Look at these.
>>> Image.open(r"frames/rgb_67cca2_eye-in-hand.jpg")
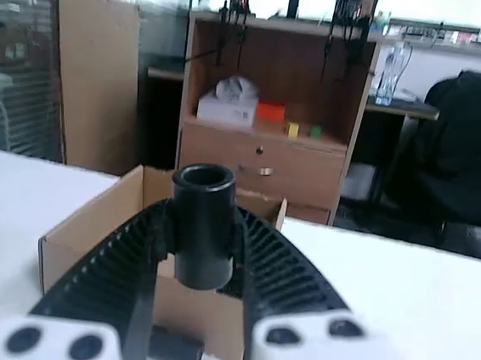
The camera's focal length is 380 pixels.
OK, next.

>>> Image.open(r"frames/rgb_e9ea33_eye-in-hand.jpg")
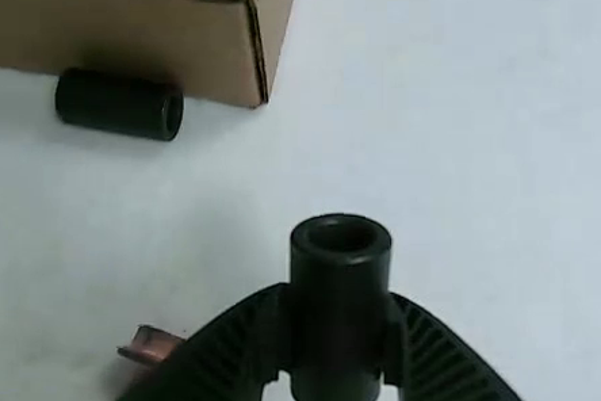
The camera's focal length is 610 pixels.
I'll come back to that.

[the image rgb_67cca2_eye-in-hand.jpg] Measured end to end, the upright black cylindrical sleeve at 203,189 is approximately 5 cm.
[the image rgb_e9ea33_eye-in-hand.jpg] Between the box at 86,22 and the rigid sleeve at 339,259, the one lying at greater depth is the box.
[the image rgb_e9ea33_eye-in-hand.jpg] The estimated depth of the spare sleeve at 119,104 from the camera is 18 cm.
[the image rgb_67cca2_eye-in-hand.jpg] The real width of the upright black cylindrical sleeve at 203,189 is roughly 2 cm.
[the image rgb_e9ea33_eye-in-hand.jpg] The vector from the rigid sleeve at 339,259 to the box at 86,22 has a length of 11 cm.
